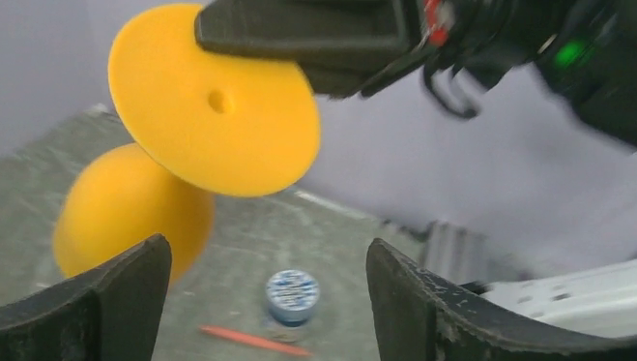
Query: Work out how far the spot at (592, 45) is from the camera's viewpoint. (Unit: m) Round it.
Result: around 0.22m
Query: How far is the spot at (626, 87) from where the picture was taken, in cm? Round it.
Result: around 23cm
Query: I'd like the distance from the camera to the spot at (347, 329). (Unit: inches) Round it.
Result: around 22in
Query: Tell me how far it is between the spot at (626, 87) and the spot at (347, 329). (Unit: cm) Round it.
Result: around 42cm
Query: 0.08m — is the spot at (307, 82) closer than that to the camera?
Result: nope
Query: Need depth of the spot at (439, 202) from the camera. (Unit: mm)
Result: around 708mm
